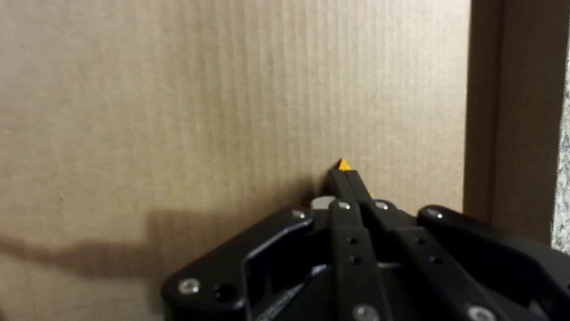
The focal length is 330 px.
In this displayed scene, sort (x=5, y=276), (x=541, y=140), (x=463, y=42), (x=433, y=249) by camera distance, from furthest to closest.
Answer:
(x=463, y=42)
(x=541, y=140)
(x=5, y=276)
(x=433, y=249)

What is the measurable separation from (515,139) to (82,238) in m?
0.23

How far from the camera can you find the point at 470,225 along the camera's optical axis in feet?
0.37

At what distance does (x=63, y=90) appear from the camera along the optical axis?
0.12m

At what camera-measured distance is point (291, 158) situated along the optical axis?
166mm

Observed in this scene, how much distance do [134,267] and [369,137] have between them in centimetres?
13.5

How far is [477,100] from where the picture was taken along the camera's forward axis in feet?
0.68

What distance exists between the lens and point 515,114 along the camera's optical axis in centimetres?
19.1

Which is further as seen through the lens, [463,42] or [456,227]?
[463,42]

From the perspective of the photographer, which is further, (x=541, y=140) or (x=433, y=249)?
(x=541, y=140)

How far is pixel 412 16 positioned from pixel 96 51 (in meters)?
0.17

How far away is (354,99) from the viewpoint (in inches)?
7.05

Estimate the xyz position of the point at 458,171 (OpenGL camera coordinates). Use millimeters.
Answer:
(118, -7, -225)

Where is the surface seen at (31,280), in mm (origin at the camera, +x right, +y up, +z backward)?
(-95, -44, -122)

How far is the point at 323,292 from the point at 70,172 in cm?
10.3

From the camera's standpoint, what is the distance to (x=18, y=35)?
11.2 centimetres

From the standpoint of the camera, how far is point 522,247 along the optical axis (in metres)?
0.10

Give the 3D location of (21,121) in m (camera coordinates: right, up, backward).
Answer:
(-0.093, 0.014, -0.115)

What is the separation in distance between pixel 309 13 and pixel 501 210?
17.2cm

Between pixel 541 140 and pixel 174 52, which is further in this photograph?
pixel 541 140

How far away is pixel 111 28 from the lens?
4.89 inches

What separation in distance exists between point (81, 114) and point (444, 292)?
0.13m

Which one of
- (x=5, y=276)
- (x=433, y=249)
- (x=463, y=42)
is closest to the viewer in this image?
(x=433, y=249)
